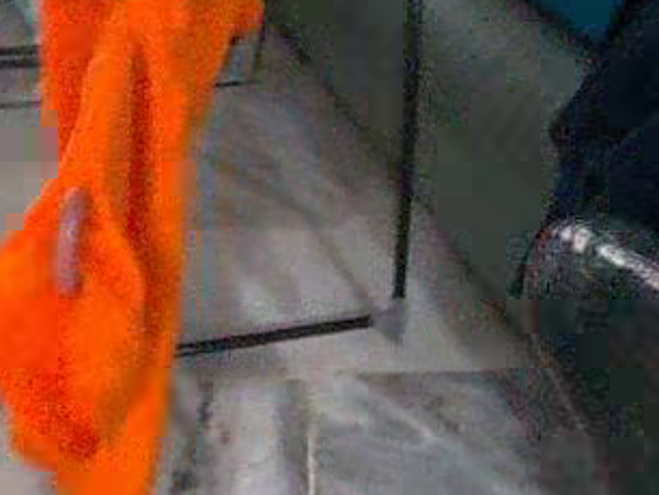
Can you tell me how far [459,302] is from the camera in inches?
46.40

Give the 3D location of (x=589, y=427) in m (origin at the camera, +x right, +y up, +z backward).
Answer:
(0.026, -0.018, -0.096)

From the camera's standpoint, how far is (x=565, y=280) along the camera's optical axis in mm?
99

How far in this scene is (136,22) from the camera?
347mm

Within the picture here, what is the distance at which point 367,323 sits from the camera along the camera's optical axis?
112.4 cm

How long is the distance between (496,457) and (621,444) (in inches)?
37.94

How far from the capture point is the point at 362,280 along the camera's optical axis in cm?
119.4

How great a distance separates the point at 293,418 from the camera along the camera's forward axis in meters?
0.997

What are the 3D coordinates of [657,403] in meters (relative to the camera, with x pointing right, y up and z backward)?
(0.029, -0.014, -0.084)

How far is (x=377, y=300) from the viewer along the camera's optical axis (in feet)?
3.839

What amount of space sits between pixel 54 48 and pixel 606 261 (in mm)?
320

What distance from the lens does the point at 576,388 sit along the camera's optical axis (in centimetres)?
9.8

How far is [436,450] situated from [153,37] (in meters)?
0.751

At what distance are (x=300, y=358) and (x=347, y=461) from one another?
14.5 centimetres

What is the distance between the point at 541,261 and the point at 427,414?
0.955 metres

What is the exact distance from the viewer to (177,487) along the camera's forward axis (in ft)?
2.982

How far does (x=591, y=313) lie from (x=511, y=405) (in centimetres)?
101.3

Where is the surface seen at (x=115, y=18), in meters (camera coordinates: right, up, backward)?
(-0.089, 0.095, -0.350)
